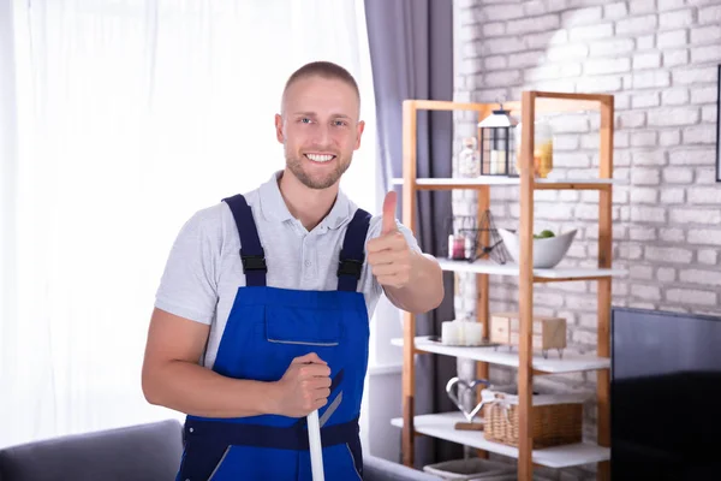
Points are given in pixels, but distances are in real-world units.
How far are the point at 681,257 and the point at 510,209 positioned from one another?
104cm

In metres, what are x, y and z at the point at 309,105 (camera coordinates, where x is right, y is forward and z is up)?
(-0.10, 2.04, 0.26)

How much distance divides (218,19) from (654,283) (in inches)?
82.2

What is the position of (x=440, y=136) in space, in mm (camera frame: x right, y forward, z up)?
(380, 4973, 494)

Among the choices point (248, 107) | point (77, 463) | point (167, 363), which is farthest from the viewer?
point (248, 107)

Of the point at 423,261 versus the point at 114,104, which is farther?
the point at 114,104

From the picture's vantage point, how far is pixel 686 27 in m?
4.01

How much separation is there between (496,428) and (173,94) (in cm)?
190

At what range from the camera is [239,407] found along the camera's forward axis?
1.90 meters

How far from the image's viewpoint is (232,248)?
2.03 metres

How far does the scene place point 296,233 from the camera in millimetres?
2115

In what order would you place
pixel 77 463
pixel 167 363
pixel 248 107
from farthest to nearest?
pixel 248 107
pixel 77 463
pixel 167 363

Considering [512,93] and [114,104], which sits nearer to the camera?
[114,104]

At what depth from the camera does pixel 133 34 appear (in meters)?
4.15

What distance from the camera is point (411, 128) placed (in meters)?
4.55

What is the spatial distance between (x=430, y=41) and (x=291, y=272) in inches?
123

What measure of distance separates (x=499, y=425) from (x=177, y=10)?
2.14 meters

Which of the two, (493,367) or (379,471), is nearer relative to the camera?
(379,471)

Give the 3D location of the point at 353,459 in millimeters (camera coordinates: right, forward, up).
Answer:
(-14, 2146, -450)

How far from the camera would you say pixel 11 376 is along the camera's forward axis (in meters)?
3.90

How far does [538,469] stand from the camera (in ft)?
15.5

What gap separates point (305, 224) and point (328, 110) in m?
0.25

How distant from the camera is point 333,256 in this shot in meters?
2.16
